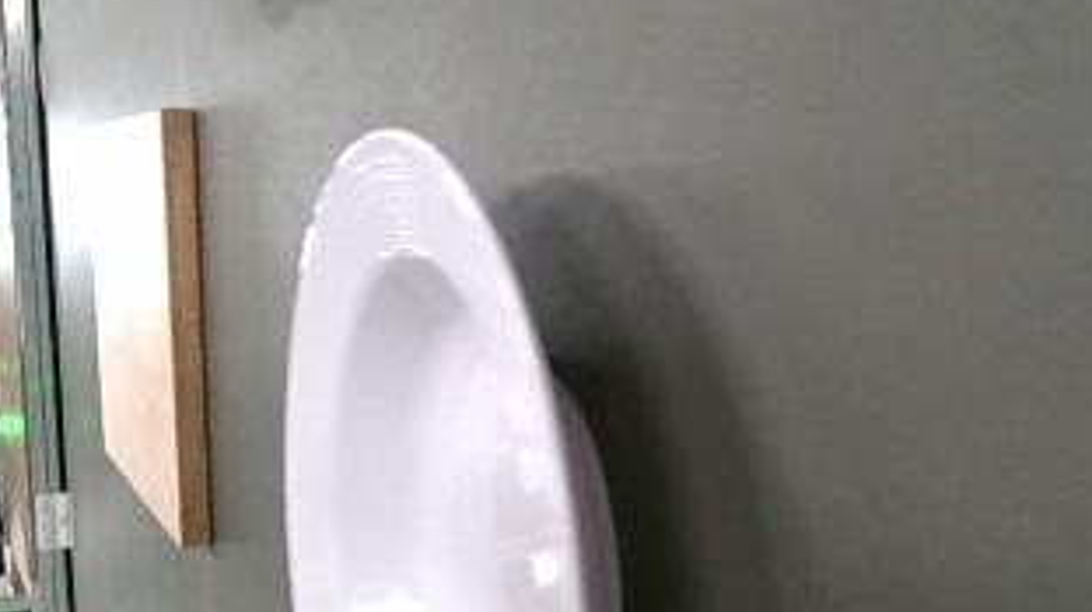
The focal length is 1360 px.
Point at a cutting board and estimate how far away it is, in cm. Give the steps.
Position in the image: (141, 162)
Edges: (138, 118), (162, 527)
Apparent size = sqrt((162 - 138)^2 + (527 - 118)^2) = 410 px
Actual size ≈ 23.5 cm
Distance = focal length * actual size / apparent size = 1360 * 23.5 / 410 = 78.0 cm
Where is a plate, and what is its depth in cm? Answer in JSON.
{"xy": [446, 494], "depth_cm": 38.2}
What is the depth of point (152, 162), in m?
0.728
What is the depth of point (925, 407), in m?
0.216
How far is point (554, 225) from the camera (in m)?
0.331
